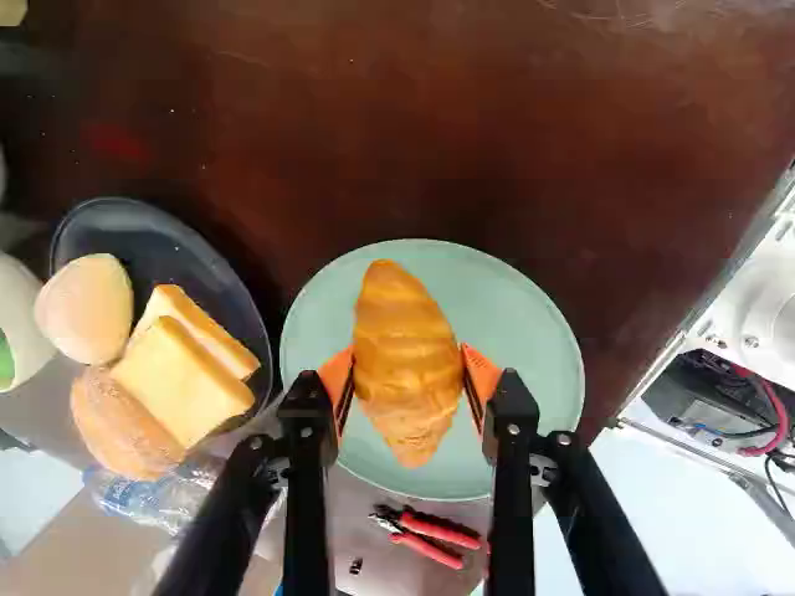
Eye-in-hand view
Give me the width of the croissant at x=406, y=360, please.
6.1 cm
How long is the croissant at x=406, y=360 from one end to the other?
12.1 cm
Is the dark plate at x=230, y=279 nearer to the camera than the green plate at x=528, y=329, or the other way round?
the green plate
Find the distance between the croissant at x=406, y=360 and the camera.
15.2 cm
